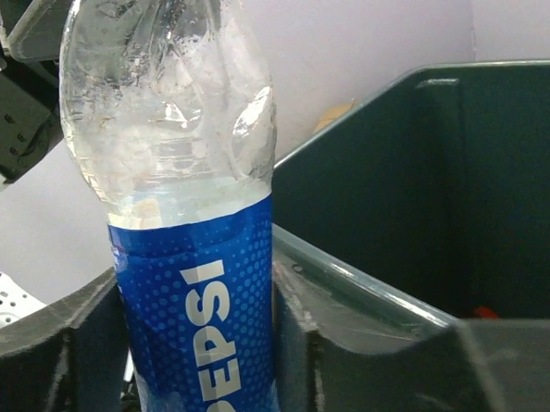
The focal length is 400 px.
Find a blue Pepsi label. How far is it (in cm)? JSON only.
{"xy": [193, 268], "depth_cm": 10.4}
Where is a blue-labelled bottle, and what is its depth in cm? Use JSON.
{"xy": [168, 108], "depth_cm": 10.0}
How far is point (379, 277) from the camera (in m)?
0.452
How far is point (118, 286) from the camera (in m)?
0.119
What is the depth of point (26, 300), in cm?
44.7
